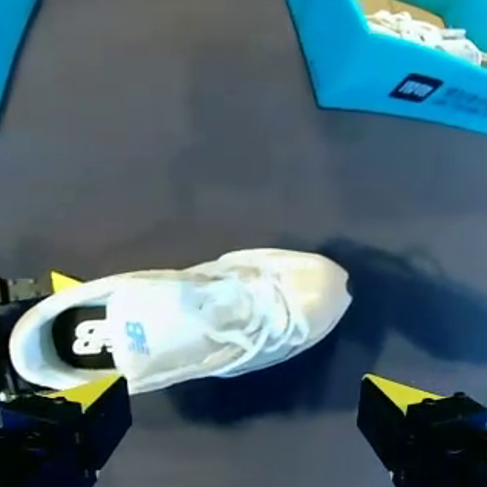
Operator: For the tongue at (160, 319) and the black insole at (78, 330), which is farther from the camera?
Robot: the black insole
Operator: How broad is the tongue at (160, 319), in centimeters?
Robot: approx. 9.5 centimeters
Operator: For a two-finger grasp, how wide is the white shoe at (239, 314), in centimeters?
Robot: approx. 7.8 centimeters
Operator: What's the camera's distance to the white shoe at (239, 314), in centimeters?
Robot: approx. 22.2 centimeters
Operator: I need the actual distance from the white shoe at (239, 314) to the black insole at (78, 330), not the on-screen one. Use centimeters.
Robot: approx. 14.4 centimeters
